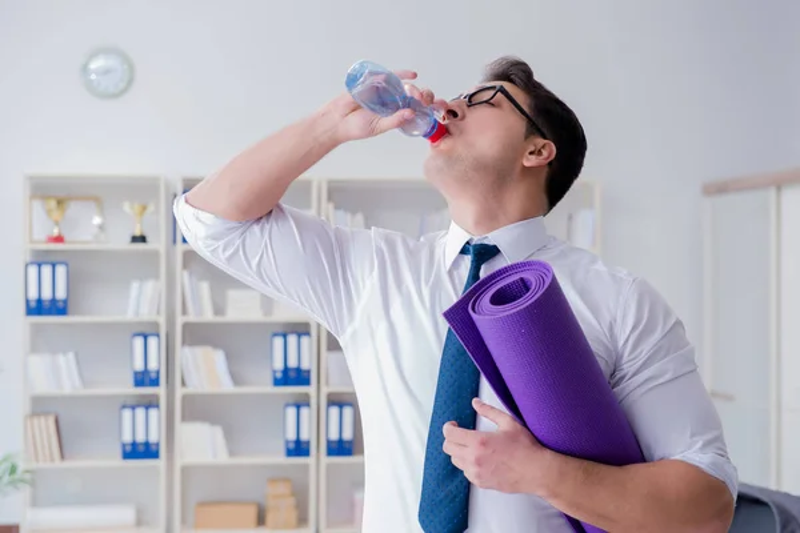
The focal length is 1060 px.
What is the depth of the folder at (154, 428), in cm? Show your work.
Edges: (153, 404), (153, 458)
Physical size ~ 23.9 cm
Size in the image = 458 - 404 = 54 px
Depth = focal length * physical size / size in the image = 1060 * 23.9 / 54 = 469.1 cm
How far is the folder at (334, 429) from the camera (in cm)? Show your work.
Edges: (333, 402), (333, 455)
Physical size ~ 23.7 cm
Size in the image = 455 - 402 = 53 px
Depth = focal length * physical size / size in the image = 1060 * 23.7 / 53 = 474.0 cm
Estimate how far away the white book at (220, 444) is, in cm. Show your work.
Edges: (217, 424), (222, 459)
Physical size ~ 15.5 cm
Size in the image = sqrt((222 - 217)**2 + (459 - 424)**2) = 35 px
Depth = focal length * physical size / size in the image = 1060 * 15.5 / 35 = 469.4 cm
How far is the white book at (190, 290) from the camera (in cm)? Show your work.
Edges: (187, 270), (193, 317)
Physical size ~ 20.5 cm
Size in the image = sqrt((193 - 187)**2 + (317 - 270)**2) = 47 px
Depth = focal length * physical size / size in the image = 1060 * 20.5 / 47 = 462.3 cm
